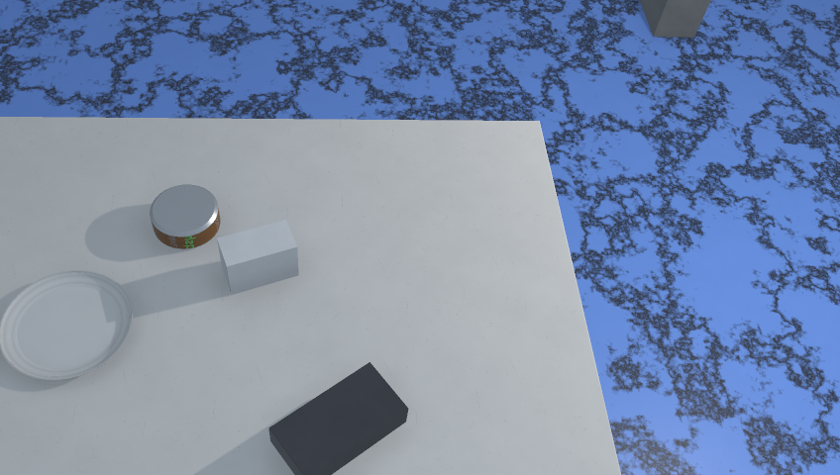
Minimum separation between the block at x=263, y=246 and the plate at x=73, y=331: 0.115 m
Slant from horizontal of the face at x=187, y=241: 90 deg
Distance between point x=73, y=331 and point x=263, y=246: 0.241 m
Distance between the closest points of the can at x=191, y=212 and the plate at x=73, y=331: 0.078 m
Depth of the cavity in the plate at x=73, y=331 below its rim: 0.008 m
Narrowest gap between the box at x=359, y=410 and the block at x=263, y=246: 0.167 m
